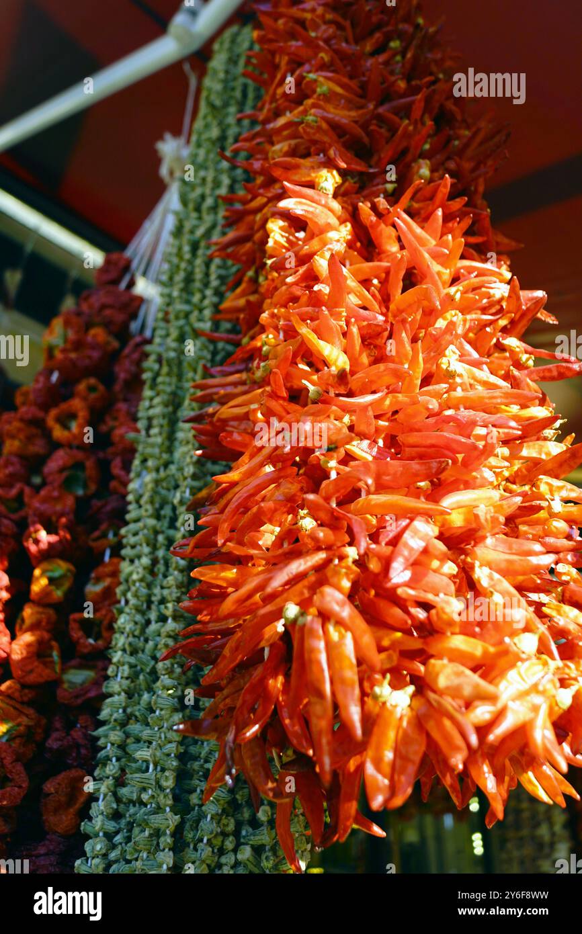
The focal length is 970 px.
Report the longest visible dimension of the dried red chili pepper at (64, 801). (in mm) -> approximately 56 mm
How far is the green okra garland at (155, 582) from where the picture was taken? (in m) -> approximately 0.872 m
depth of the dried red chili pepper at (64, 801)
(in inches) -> approximately 32.8 in
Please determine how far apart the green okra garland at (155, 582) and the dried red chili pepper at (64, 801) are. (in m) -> approximately 0.201 m
